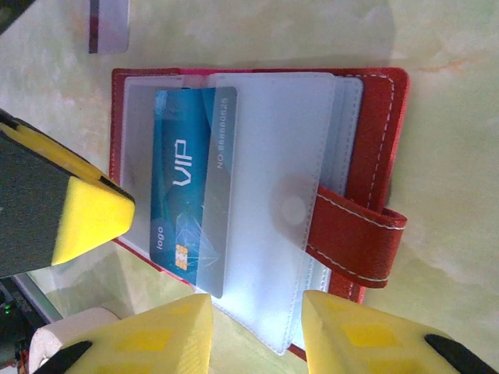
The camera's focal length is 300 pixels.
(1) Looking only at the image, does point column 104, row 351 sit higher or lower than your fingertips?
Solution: lower
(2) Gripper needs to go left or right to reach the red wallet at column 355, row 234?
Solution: right
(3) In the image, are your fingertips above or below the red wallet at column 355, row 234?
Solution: below
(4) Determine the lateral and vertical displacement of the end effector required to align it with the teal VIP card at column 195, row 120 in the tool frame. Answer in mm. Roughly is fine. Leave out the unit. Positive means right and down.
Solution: (-26, -44)
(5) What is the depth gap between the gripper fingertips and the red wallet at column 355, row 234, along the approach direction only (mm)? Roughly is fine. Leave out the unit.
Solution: 5
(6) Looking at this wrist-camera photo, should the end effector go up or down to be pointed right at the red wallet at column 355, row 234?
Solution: up
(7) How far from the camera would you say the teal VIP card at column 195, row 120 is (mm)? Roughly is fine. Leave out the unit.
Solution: 129
